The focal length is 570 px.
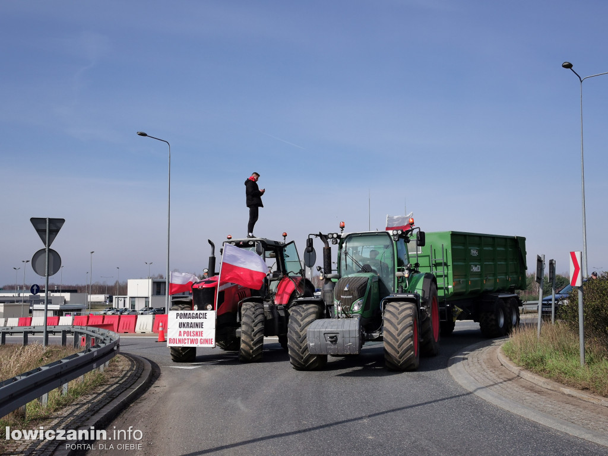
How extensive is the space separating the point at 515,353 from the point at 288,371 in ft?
14.6

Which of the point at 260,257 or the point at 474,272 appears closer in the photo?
the point at 260,257

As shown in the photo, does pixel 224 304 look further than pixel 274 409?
Yes

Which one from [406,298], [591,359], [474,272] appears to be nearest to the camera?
[591,359]

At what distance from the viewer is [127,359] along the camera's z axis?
13.5 m

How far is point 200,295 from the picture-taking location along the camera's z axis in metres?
12.8

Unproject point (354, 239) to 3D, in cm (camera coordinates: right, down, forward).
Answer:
(114, 26, 1271)

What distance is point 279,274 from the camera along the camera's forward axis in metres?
14.3

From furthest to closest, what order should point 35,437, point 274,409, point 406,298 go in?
point 406,298 → point 274,409 → point 35,437

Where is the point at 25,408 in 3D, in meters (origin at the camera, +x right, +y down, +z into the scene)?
(-3.25, 2.10, 6.60)

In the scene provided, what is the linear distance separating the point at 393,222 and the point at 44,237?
911 cm

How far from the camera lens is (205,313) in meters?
12.4

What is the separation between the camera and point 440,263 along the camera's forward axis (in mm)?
15125

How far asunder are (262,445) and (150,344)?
1541cm

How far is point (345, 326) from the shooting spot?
33.5 feet

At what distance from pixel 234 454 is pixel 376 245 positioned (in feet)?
24.6

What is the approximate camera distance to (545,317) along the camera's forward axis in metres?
20.8

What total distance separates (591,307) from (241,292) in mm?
7738

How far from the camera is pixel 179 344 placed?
1267 cm

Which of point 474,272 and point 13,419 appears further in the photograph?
point 474,272

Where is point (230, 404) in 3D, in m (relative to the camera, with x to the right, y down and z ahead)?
(-1.07, 2.55, 8.22)

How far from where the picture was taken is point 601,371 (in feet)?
26.9

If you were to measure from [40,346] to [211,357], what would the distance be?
15.7 ft
